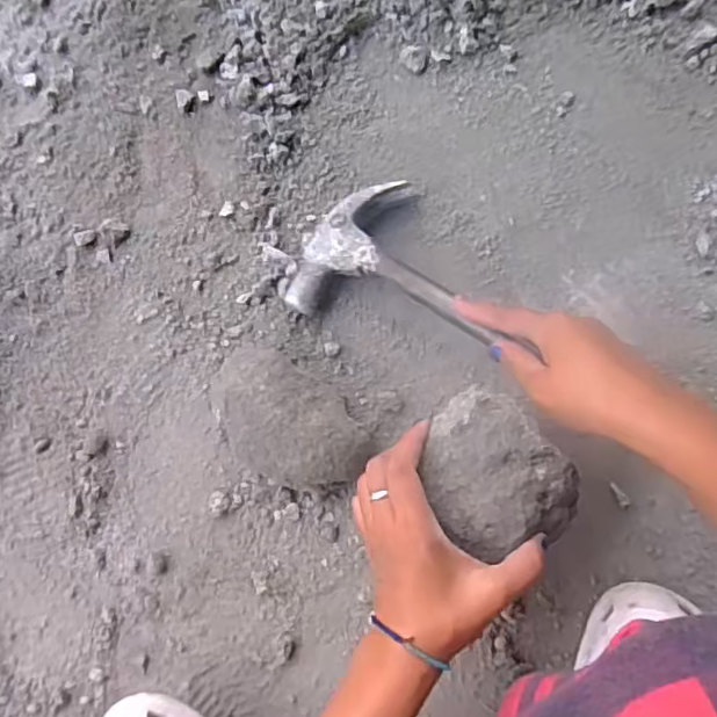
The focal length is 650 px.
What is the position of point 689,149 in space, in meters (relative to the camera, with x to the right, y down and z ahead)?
(0.244, -0.154, 0.479)

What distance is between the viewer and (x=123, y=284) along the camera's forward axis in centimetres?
54.4

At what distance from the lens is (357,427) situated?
484mm

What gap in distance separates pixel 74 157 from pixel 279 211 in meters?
0.19

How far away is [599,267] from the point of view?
1.601 ft

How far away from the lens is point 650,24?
0.48 metres

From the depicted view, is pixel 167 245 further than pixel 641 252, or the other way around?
pixel 167 245

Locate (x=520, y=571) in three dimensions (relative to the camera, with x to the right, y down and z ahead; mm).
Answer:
(92, 121, 369)

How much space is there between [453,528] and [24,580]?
15.33 inches

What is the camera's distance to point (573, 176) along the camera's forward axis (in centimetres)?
49.1

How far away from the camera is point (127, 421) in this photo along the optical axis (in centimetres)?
54.4

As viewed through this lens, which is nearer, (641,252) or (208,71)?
(641,252)

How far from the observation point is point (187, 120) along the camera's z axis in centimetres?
53.9

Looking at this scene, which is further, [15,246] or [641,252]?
[15,246]

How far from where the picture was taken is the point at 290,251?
0.52 meters

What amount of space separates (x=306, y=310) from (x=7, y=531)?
1.075 ft

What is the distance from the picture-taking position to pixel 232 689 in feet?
1.72

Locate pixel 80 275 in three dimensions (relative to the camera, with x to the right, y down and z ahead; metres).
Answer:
(-0.235, -0.070, 0.551)

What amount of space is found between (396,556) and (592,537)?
0.19 meters

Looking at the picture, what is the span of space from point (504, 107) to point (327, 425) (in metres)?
0.28

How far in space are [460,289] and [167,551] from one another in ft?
1.04
